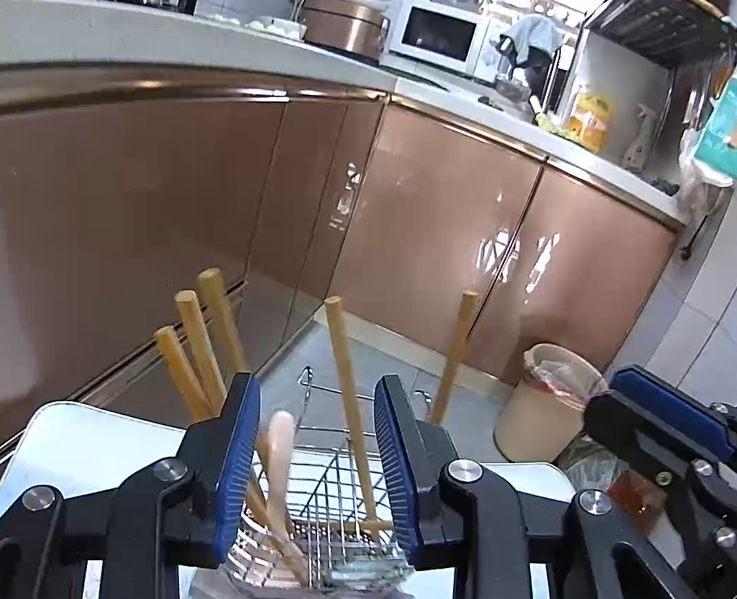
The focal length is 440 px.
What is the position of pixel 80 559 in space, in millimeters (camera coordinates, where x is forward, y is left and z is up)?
(59, 51, -50)

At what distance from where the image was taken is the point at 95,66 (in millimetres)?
247

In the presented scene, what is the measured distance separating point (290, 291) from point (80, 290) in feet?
2.16

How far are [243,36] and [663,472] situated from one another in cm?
48.4

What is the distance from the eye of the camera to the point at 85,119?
0.878 ft

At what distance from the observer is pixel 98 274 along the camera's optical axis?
36.5 centimetres

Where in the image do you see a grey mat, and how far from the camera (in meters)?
[308,597], 0.248 meters

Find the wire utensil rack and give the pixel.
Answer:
(329, 507)

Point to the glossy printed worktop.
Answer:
(70,442)

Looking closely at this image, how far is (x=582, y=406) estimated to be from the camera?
99.6cm

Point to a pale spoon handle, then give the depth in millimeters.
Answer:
(280, 464), 232 millimeters

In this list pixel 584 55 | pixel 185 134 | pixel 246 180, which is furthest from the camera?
pixel 584 55

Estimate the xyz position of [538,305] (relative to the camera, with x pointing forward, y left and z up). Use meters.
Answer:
(1.208, -0.487, -0.023)

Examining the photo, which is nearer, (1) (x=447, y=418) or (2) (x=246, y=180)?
(2) (x=246, y=180)

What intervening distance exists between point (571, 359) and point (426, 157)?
70.4cm

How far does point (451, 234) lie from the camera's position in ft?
3.94

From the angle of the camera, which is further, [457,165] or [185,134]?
[457,165]

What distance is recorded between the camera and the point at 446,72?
148.8 cm

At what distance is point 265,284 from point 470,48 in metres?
1.20

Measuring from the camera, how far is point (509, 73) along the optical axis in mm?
1257

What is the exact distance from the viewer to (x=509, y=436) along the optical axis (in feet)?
3.80
